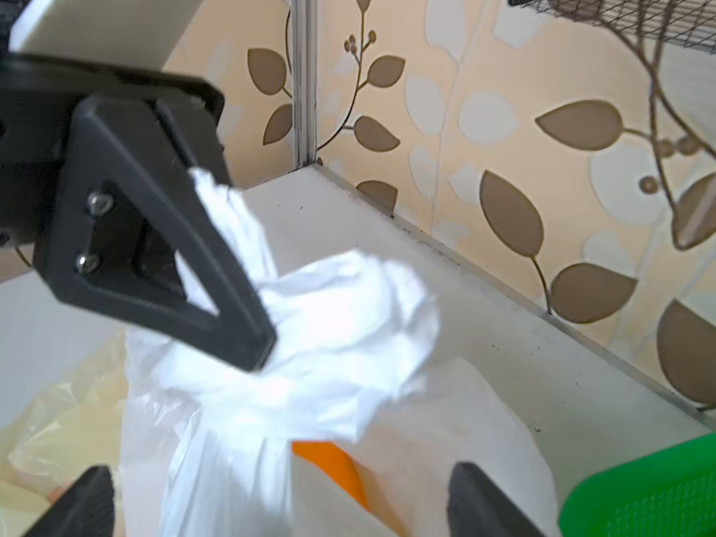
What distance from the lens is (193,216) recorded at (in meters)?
0.118

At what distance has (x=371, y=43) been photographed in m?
0.667

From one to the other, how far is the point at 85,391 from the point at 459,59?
1.866ft

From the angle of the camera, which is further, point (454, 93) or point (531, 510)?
point (454, 93)

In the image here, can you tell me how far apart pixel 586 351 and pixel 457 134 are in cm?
28.5

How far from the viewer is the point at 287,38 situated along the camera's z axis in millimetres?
753

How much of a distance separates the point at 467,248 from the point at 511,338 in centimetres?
15.2

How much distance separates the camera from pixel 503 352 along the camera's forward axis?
0.549m

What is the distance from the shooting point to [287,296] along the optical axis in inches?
4.74

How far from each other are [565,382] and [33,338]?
0.617 meters

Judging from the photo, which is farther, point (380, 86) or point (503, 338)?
point (380, 86)

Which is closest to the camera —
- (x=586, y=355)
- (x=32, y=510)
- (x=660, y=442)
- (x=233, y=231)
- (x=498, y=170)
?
(x=233, y=231)

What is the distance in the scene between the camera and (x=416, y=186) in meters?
0.707

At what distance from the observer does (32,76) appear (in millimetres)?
103

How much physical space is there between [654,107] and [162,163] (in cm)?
48.1

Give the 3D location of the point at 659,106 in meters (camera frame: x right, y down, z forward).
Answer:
(0.268, -0.140, 0.456)

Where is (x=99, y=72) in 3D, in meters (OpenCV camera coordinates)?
(-0.081, -0.058, 0.124)

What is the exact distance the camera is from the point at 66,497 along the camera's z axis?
7.6cm

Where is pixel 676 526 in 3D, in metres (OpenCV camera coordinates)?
(0.228, 0.176, 0.390)

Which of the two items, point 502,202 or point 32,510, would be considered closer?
point 32,510

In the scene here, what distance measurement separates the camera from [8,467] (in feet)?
1.181

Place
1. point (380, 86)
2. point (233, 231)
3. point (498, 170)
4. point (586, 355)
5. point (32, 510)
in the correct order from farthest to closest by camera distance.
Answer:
point (380, 86) > point (498, 170) > point (586, 355) > point (32, 510) > point (233, 231)

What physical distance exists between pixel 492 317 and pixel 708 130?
0.264 m
